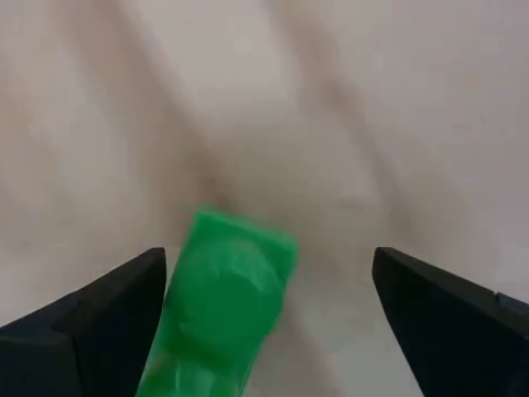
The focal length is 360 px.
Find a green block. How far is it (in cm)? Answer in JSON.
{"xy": [224, 291], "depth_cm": 9.1}
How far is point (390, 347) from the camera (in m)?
0.121
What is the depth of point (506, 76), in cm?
10.7
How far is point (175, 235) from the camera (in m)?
0.122
